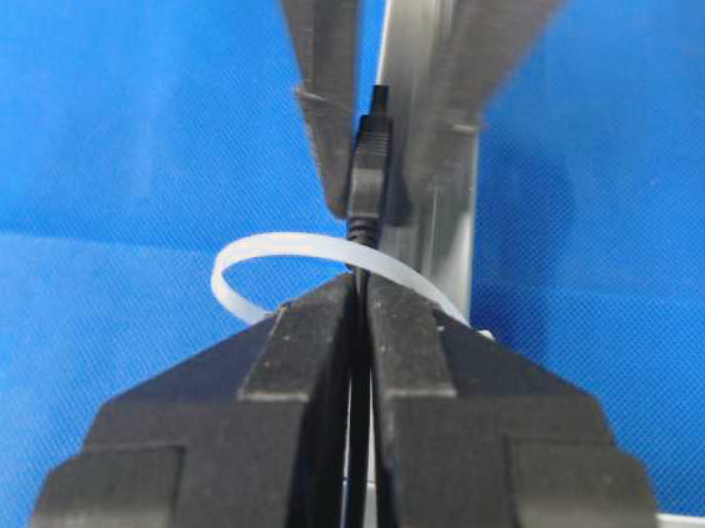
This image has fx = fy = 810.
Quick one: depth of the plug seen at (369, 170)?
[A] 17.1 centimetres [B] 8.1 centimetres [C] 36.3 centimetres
A
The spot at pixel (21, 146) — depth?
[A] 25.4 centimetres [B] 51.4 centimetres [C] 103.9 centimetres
A
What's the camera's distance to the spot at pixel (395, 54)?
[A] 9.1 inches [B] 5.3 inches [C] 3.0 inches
A
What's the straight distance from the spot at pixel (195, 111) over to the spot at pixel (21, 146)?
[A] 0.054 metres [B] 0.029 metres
A
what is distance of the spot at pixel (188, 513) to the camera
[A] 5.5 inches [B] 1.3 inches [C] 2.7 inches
C
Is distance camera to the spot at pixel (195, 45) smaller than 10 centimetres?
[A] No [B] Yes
A
